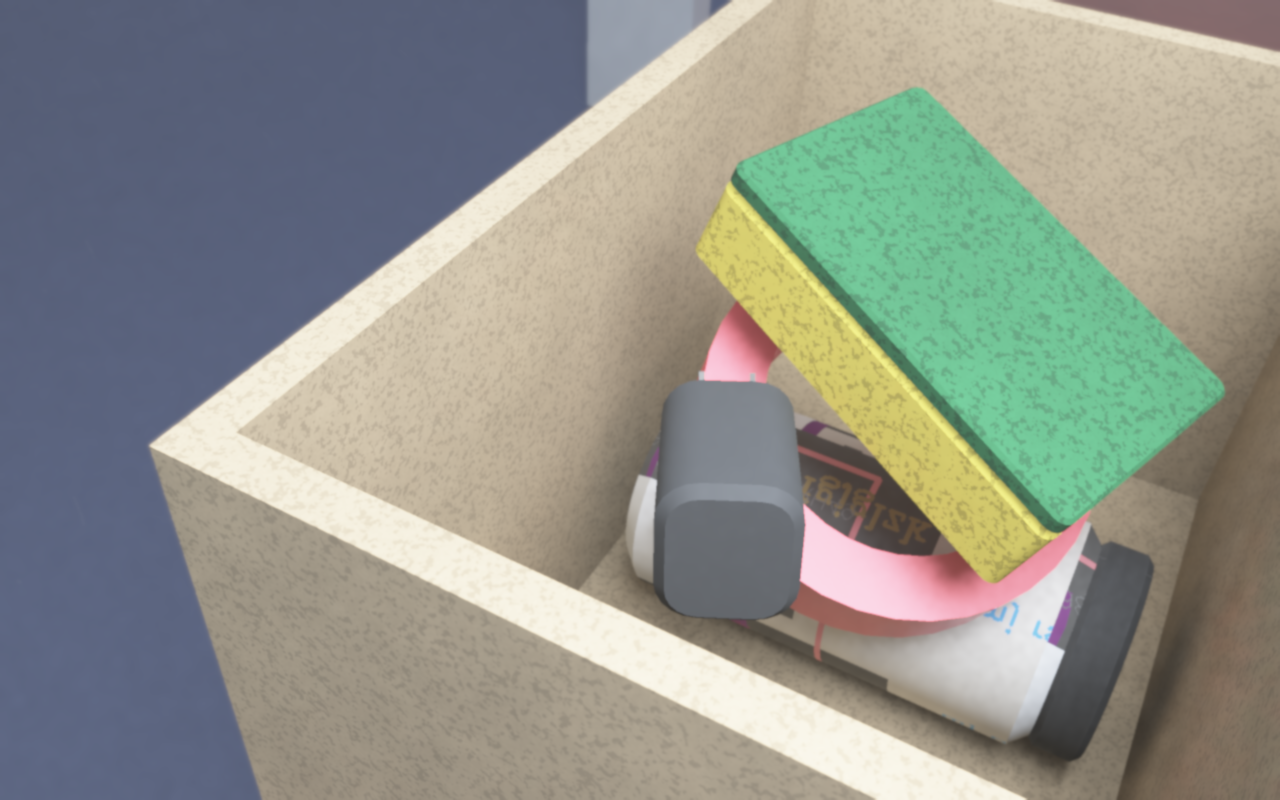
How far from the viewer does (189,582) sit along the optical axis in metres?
1.302

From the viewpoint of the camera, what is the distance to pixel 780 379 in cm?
49.6

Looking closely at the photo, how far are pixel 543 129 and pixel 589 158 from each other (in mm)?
1865

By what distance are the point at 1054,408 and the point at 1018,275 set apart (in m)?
0.038

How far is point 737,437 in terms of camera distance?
0.255 meters

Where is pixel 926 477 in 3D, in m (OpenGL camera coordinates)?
(0.066, -0.018, -0.275)

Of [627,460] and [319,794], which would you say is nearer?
[319,794]

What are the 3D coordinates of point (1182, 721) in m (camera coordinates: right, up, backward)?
(0.132, -0.078, -0.288)

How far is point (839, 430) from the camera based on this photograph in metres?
0.376

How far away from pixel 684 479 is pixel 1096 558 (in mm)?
156

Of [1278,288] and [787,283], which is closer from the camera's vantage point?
[787,283]

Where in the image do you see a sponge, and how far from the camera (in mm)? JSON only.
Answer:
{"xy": [953, 324], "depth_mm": 273}

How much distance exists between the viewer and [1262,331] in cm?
40.1

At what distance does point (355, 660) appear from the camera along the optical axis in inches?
8.68

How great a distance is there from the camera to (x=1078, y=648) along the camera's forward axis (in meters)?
0.322

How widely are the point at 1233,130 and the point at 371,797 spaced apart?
1.041 ft

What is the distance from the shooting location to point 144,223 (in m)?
1.838

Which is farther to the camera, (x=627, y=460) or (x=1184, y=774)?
(x=627, y=460)
